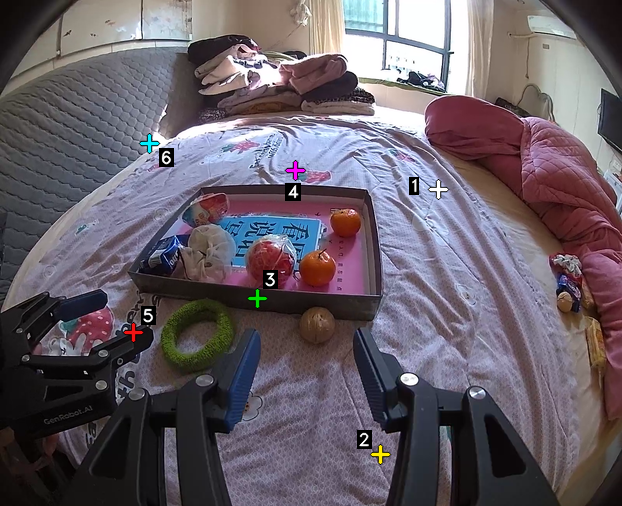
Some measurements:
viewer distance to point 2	14.1 centimeters.
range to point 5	12.7 centimeters.
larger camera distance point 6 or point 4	Point 6.
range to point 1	43.7 centimeters.
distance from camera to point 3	22.6 centimeters.
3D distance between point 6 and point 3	105.9 centimeters.
